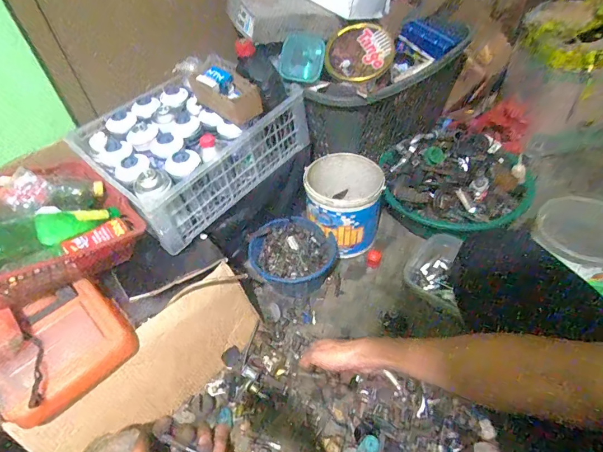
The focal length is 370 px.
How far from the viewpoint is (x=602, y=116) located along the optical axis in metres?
1.092

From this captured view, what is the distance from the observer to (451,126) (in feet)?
4.192

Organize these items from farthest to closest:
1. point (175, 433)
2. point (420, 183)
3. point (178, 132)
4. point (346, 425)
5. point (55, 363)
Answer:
point (420, 183), point (178, 132), point (346, 425), point (55, 363), point (175, 433)

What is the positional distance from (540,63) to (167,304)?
1.239 metres

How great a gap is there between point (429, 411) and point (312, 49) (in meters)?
0.742

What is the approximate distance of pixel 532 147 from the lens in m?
1.115

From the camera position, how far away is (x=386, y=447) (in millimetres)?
618

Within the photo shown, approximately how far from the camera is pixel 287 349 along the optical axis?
765 millimetres

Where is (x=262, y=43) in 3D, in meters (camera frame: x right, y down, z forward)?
(-0.082, -0.389, 0.792)

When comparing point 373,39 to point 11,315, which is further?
point 373,39

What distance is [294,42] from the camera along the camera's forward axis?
77.7 centimetres

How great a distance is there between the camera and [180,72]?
0.838 metres

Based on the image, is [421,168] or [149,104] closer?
[149,104]

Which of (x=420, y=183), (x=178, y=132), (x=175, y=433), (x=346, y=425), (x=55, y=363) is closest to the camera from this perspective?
(x=175, y=433)

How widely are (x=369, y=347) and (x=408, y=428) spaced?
246 mm

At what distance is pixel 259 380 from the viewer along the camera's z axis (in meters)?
0.725

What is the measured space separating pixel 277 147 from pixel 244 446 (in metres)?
0.596

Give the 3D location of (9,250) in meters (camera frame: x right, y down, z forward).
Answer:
(-0.468, 0.040, 0.596)

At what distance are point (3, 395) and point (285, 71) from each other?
2.452ft

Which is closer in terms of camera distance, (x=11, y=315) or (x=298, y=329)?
(x=11, y=315)

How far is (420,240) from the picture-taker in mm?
937

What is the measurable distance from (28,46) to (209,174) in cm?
38.1

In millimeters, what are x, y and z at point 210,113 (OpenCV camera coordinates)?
(-183, -227, 751)
